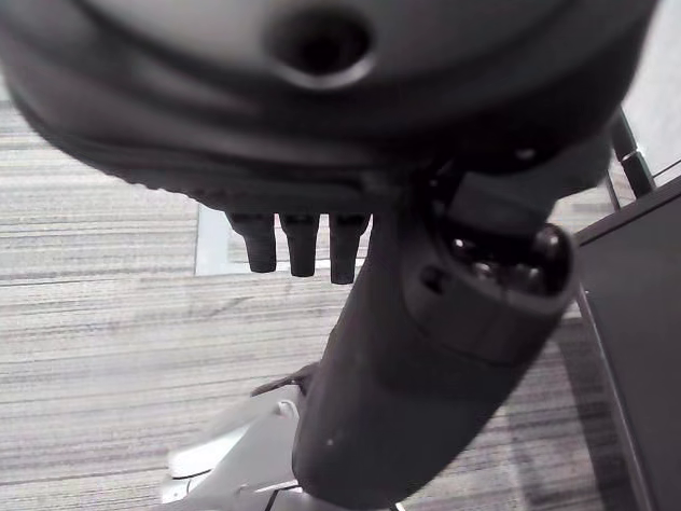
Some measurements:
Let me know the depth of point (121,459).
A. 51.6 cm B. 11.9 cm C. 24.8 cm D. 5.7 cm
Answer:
A
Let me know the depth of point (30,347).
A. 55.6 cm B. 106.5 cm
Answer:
A
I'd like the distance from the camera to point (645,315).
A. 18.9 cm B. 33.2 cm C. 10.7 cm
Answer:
B
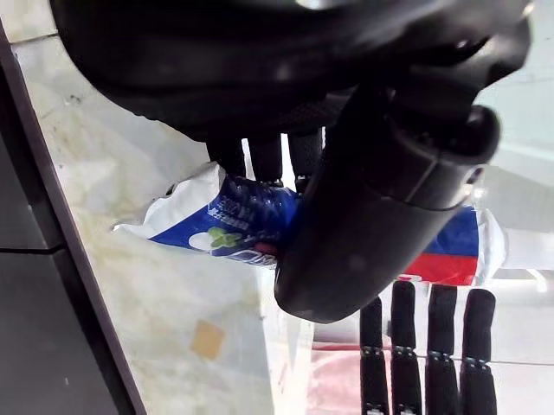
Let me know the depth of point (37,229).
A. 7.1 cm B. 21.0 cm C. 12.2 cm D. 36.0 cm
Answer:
B
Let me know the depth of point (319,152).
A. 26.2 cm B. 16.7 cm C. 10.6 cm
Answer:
C
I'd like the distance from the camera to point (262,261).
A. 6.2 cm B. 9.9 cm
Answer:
B
